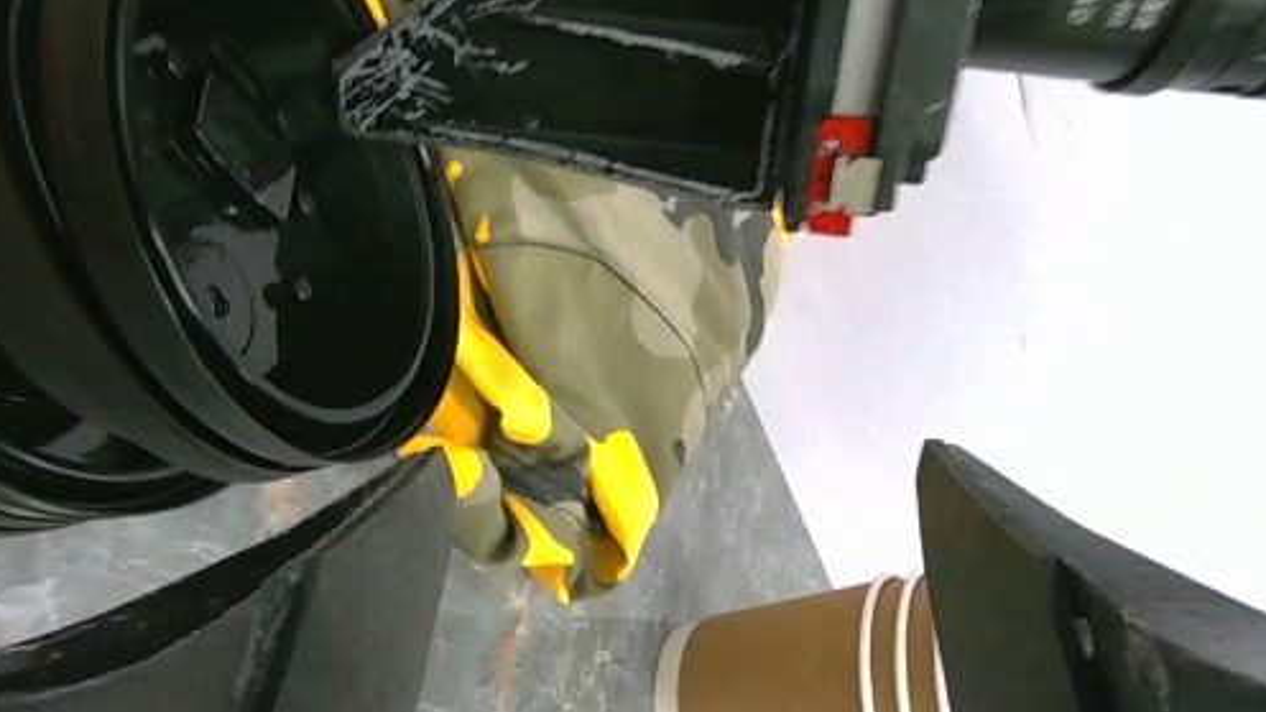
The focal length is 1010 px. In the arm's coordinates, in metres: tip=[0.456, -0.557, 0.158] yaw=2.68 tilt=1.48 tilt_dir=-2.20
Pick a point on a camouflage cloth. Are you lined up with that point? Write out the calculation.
Camouflage cloth: pixel (618, 299)
Going straight down, the gripper lands at: (111, 596)
Gap right in the picture ~ 0.130 m
Gap up in the picture ~ 0.131 m
Picture right, in the arm's axes = (cos(yaw), sin(yaw)) = (cos(2.68), sin(2.68)) = (-0.895, 0.445)
Picture up, in the arm's axes = (-sin(yaw), cos(yaw)) = (-0.445, -0.895)
Move = gap right * picture right + gap up * picture up = 0.130 * (-0.895, 0.445) + 0.131 * (-0.445, -0.895) = (-0.175, -0.059) m
Target = tip + move = (0.456, -0.557) + (-0.175, -0.059) = (0.281, -0.616) m
Distance to move = sqrt((-0.175)**2 + (-0.059)**2) = 0.185 m
Lined up (within 0.02 m)? 0.185 >= 0.02, so no
